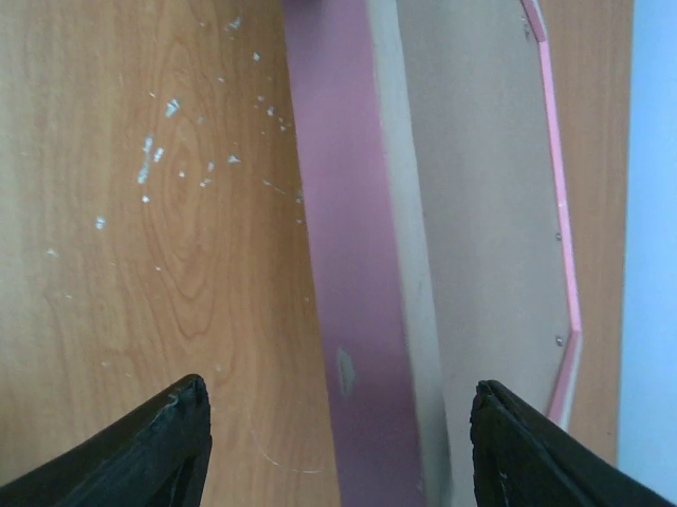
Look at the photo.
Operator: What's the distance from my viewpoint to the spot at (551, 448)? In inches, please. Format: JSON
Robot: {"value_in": 2.5}
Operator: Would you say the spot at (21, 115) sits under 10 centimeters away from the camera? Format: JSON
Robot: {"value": false}
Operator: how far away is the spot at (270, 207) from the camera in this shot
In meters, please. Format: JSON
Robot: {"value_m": 0.321}
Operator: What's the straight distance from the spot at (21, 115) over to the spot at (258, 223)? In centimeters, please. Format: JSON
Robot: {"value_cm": 15.9}
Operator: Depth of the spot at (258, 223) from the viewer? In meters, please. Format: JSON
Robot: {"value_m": 0.318}
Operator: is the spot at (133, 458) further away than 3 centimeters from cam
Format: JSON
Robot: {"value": true}
